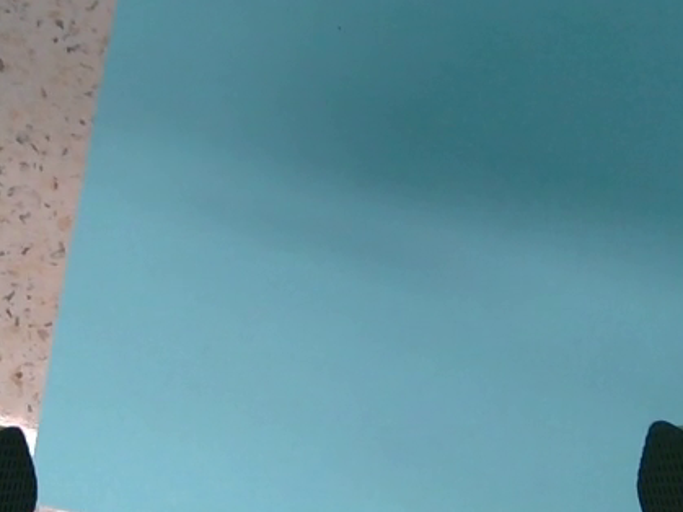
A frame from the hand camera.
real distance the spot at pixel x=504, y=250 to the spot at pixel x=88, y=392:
0.13 meters
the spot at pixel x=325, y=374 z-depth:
0.19 meters
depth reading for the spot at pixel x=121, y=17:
0.18 meters
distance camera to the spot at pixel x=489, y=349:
0.19 meters
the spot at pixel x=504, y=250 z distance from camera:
0.18 meters
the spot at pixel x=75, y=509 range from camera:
0.19 meters
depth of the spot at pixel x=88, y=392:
0.19 meters
